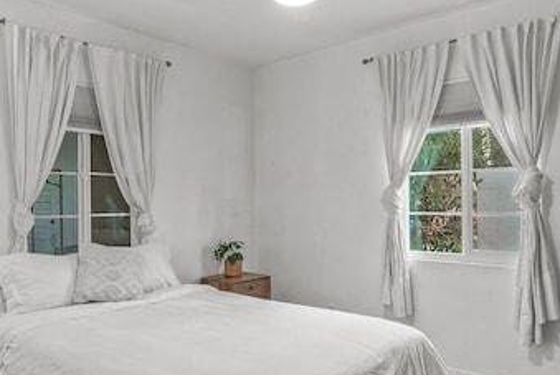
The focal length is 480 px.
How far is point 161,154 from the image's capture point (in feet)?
13.1

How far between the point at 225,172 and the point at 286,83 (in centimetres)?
106

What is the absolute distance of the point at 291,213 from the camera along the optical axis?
462 centimetres

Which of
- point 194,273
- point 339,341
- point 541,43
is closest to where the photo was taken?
point 339,341

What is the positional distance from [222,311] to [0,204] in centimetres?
161

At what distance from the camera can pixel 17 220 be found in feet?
9.73

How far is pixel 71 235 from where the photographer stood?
3424 mm

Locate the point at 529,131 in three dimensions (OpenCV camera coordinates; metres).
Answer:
(1.63, -0.37, 3.34)

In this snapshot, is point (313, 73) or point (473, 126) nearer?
point (473, 126)

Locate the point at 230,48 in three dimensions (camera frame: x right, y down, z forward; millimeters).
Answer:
(-469, -1265, 4335)

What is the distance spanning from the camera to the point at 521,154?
337 centimetres

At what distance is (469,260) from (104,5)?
3237mm

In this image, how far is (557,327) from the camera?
3.31 metres

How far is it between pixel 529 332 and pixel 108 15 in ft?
12.1

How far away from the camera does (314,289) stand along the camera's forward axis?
4439 millimetres

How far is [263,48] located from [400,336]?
289 centimetres

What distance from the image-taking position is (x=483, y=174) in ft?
12.0

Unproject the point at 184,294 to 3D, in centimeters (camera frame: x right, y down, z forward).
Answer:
(-69, 76, 330)

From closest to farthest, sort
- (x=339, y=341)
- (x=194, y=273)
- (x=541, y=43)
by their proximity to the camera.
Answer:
(x=339, y=341), (x=541, y=43), (x=194, y=273)

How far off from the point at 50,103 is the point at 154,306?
1.57m

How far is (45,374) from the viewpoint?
201 cm

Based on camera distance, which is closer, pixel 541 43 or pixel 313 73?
pixel 541 43
